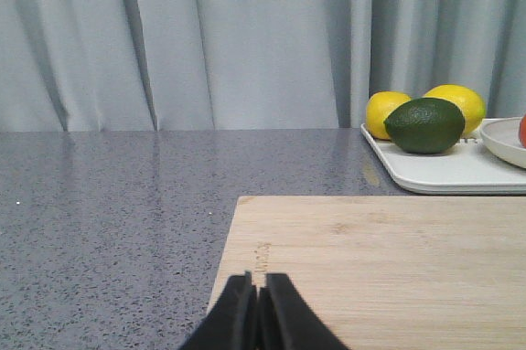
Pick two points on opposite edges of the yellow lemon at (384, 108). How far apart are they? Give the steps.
Real span ≈ 6.2 cm
Edges: (371, 134), (394, 91)
Span in the image = √((394 - 371)² + (134 - 91)²) = 49 px
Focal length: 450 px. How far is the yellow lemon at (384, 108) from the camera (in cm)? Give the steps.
Distance from the camera = focal length · real span / span in the image = 450 · 6.2 / 49 = 56.9 cm
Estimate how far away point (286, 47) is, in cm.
64.1
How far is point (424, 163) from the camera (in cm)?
50.5
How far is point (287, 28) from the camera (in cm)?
63.1
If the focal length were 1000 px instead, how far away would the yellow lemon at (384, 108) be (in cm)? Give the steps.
Distance from the camera = focal length · real span / span in the image = 1000 · 6.2 / 49 = 126.5 cm
